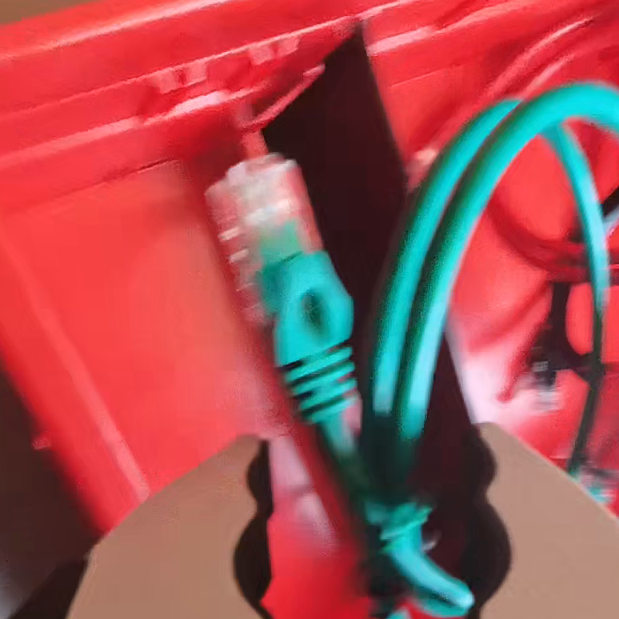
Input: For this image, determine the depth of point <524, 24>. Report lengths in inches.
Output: 10.2 in.
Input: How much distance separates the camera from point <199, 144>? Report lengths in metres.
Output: 0.222 m.
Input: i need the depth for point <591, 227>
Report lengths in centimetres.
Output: 18.9 cm.
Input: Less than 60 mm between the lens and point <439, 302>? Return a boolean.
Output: False
